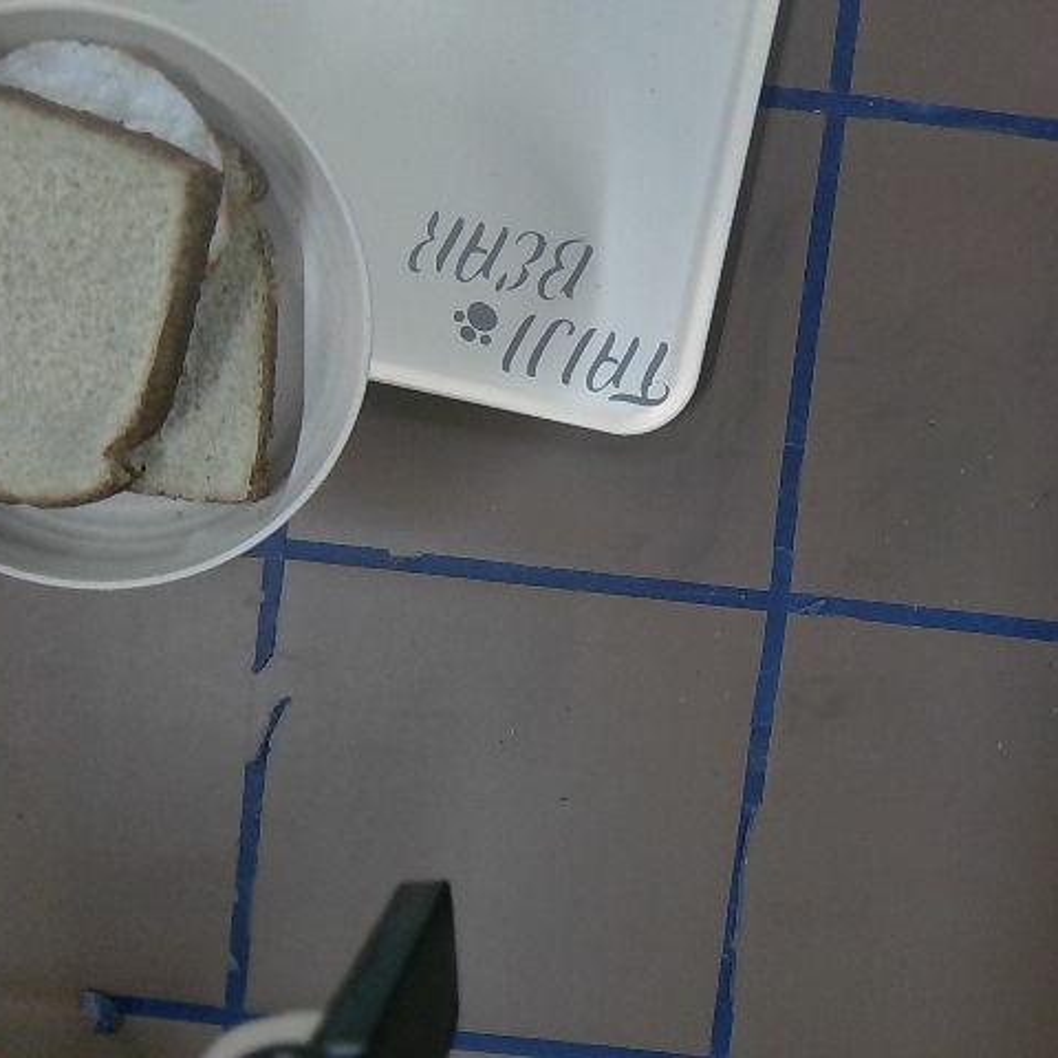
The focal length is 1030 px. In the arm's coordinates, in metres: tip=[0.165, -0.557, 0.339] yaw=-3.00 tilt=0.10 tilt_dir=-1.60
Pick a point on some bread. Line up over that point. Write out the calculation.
Bread: at (93, 214)
Spot straight below the gripper: (700, 640)
Offset right in the image ≈ -0.184 m
Offset up in the image ≈ 0.156 m
Image right, in the arm's axes = (cos(yaw), sin(yaw)) = (cos(-3.00), sin(-3.00)) = (-0.990, -0.141)
Image up, in the arm's axes = (-sin(yaw), cos(yaw)) = (0.141, -0.990)
Move = offset right × image right + offset up × image up = -0.184 × (-0.990, -0.141) + 0.156 × (0.141, -0.990) = (0.204, -0.128) m
Goal = tip + move = (0.165, -0.557) + (0.204, -0.128) = (0.369, -0.685) m
Length of the move = √(0.204² + (-0.128)²) = 0.241 m
Already lined up (within 0.02 m)? 0.241 ≥ 0.02, so no
